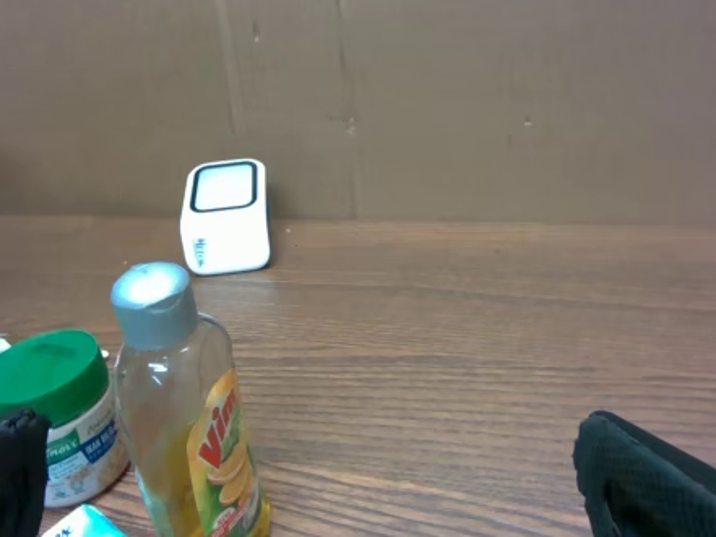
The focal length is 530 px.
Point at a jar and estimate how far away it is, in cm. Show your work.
Location: (46, 377)
Endpoints: (22, 341), (98, 492)
Apparent size = √((98 − 22)² + (492 − 341)²) = 169 px
Physical size ≈ 10.1 cm
Distance from the camera = focal length × physical size / apparent size = 530 × 10.1 / 169 = 31.7 cm
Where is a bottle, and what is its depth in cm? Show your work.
Location: (179, 406)
Endpoints: (121, 420), (237, 392)
Apparent size = √((237 − 121)² + (420 − 392)²) = 119 px
Physical size ≈ 4.9 cm
Distance from the camera = focal length × physical size / apparent size = 530 × 4.9 / 119 = 21.8 cm
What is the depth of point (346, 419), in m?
0.352
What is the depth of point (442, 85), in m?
0.561
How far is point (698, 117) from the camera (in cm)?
50.6
